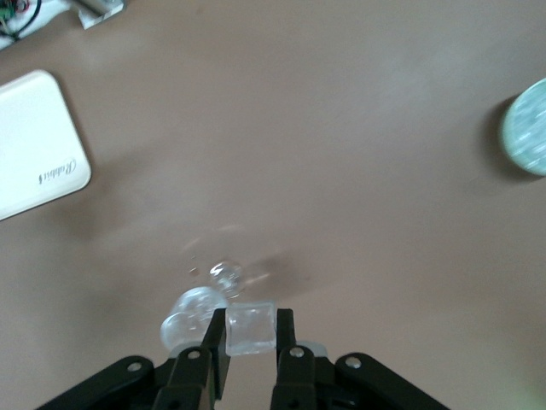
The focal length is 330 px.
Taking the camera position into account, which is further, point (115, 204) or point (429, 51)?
point (115, 204)

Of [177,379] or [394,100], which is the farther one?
[394,100]

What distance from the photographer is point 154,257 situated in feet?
2.023

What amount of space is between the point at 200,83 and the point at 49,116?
29.6 cm

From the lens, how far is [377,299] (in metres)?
0.573

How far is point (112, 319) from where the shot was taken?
0.648 meters

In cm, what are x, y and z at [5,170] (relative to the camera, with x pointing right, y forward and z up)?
(-51.7, 62.8, 6.9)

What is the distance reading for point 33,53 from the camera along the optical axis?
1.943ft

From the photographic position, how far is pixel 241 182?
0.575 metres

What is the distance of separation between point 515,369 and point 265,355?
1.420 feet

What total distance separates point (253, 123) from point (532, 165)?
0.423 metres

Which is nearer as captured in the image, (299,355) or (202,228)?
(299,355)

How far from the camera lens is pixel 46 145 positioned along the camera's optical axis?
610mm

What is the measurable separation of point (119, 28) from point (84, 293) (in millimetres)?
498

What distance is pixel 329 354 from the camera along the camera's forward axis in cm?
60.0

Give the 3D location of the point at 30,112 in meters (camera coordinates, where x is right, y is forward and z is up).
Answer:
(-0.453, 0.606, 0.174)

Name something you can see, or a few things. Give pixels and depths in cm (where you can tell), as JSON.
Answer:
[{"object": "glass", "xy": [198, 310]}, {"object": "bowl", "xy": [529, 128], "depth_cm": 47.0}]

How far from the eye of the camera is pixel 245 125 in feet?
1.839
